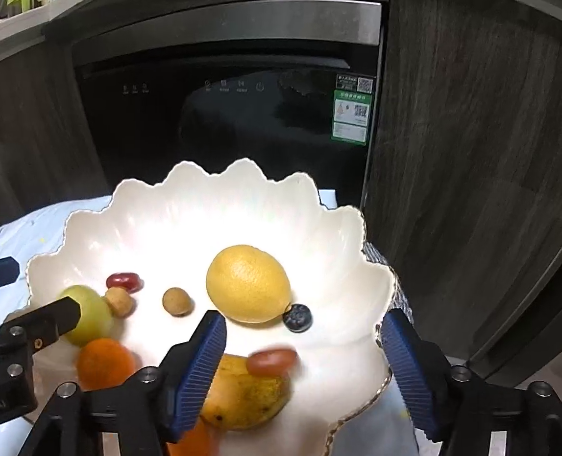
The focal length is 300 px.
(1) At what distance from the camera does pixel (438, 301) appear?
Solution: 46.8 cm
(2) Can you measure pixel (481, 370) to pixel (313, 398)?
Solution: 58.1 cm
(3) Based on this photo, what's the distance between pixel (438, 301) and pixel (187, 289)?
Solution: 42.4 cm
